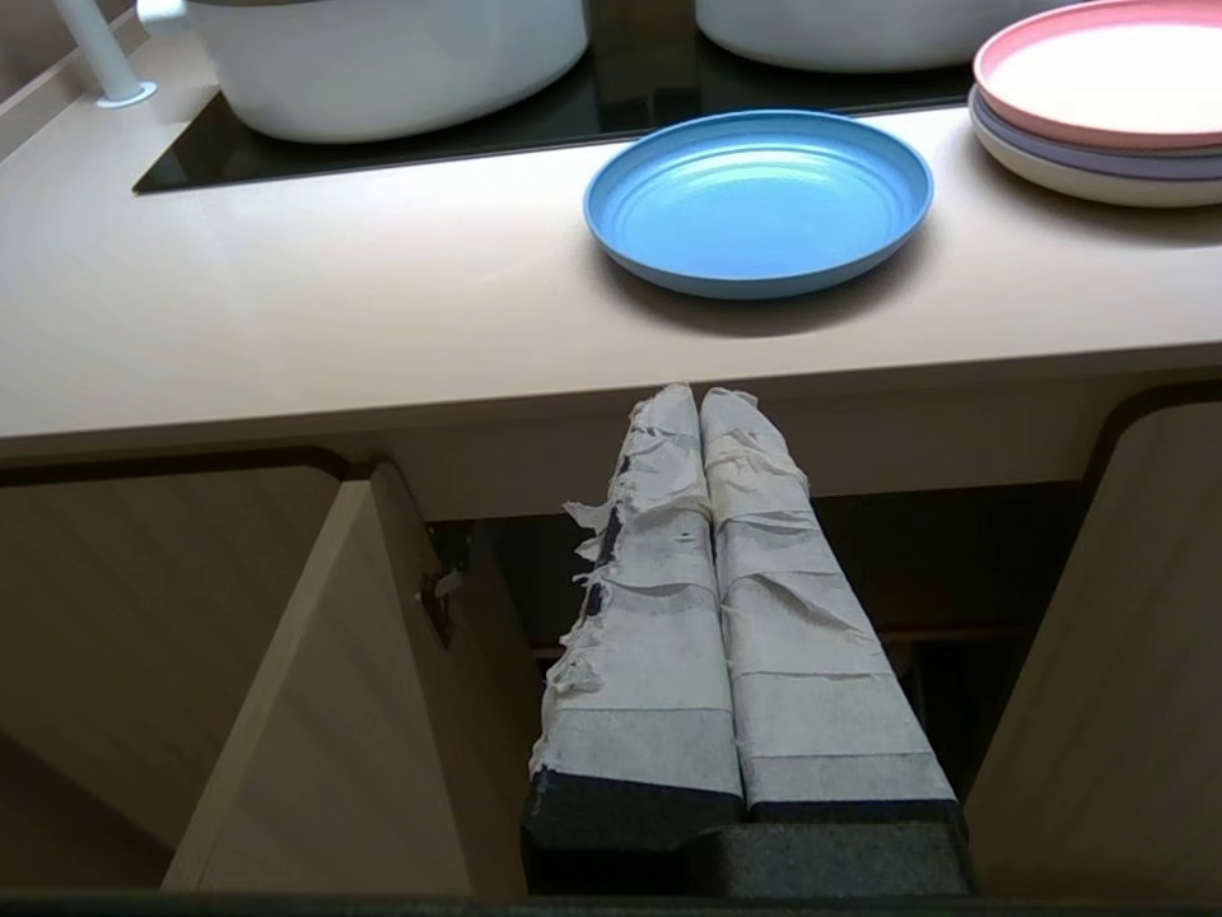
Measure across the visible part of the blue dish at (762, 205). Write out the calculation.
Actual span: about 19.6 cm
Endpoints: (584, 205), (929, 205)
Apparent span = 929 - 584 = 345 px
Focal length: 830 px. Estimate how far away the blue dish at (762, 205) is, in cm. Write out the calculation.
Distance from the camera = focal length * actual span / apparent span = 830 * 19.6 / 345 = 47.2 cm
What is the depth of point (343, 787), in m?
0.401
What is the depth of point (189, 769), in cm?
73.6
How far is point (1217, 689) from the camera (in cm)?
61.0
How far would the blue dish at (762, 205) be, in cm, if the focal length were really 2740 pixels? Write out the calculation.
Distance from the camera = focal length * actual span / apparent span = 2740 * 19.6 / 345 = 155.7 cm
